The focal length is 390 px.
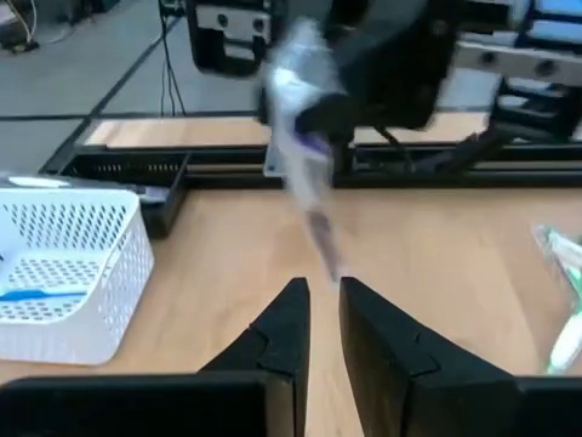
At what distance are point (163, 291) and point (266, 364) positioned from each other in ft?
1.153

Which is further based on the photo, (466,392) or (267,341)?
(267,341)

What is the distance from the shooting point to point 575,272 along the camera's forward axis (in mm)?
369

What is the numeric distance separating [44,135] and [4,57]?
5.352 feet

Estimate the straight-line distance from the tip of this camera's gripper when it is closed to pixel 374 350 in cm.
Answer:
3.6

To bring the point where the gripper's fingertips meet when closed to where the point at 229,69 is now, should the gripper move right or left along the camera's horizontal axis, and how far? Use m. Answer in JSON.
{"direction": "left", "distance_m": 0.040}

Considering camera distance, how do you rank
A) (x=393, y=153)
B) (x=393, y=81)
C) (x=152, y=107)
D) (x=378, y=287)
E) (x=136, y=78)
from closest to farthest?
(x=393, y=81) → (x=378, y=287) → (x=393, y=153) → (x=152, y=107) → (x=136, y=78)

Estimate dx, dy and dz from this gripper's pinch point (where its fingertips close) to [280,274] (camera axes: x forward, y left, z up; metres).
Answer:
(0.283, 0.019, -0.036)

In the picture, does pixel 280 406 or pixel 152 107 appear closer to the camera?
pixel 280 406

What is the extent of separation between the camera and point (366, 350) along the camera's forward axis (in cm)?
7.9

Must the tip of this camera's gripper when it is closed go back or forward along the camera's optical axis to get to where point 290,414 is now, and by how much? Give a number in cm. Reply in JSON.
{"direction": "back", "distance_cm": 5.2}

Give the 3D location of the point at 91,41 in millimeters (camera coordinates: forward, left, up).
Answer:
(3385, 1743, 1541)

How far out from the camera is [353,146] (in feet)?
1.648

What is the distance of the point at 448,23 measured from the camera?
14.0 cm

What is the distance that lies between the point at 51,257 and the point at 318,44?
0.413 m

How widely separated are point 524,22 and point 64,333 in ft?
1.079

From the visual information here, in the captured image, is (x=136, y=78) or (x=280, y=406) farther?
(x=136, y=78)

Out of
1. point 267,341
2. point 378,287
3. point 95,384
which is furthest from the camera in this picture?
point 378,287

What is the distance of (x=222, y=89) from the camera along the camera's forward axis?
98.69 inches

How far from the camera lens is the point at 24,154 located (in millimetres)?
2157

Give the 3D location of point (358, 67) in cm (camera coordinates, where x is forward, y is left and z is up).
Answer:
(12.4, -2.1, 4.8)

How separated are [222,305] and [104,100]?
2609 millimetres

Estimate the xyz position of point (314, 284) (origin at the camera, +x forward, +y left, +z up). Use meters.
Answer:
(0.381, -0.023, -0.064)

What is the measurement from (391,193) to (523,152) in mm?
172

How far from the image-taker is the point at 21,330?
0.913 feet

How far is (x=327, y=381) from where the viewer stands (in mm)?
312

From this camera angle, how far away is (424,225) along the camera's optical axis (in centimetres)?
42.9
